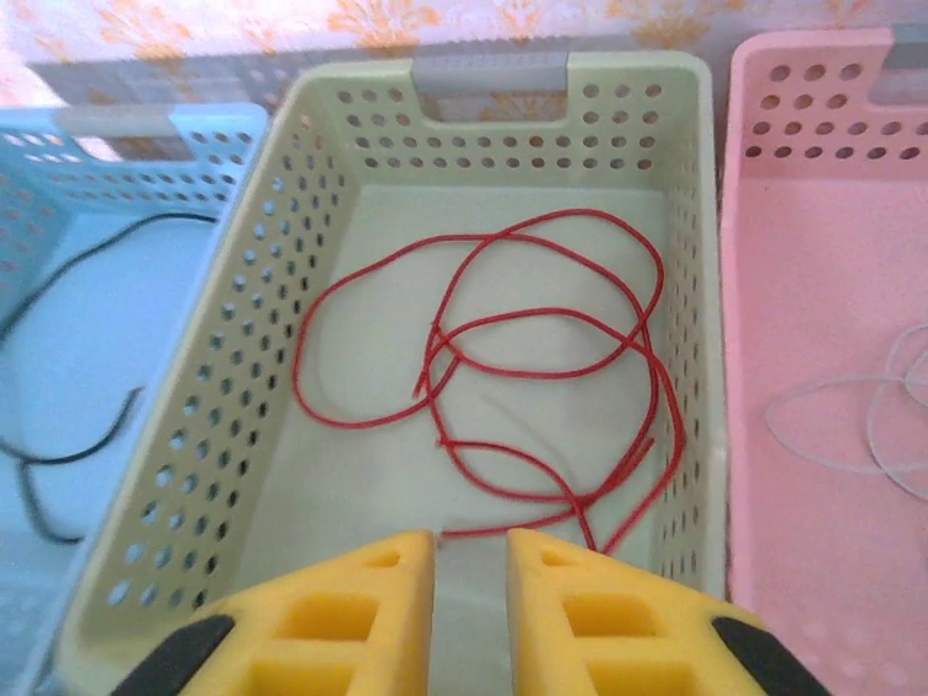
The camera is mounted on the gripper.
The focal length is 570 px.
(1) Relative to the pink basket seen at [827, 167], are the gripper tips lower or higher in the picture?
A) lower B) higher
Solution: A
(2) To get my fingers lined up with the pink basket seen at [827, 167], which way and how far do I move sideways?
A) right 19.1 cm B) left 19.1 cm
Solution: A
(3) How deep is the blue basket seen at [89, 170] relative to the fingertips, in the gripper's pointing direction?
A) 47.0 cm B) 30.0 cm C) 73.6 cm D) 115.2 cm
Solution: B
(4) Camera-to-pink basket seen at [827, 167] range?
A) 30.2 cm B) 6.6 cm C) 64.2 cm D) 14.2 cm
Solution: A
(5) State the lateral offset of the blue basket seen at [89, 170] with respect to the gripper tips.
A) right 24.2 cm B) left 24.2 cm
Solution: B
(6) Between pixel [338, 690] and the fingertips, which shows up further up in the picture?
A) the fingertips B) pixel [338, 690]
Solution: A
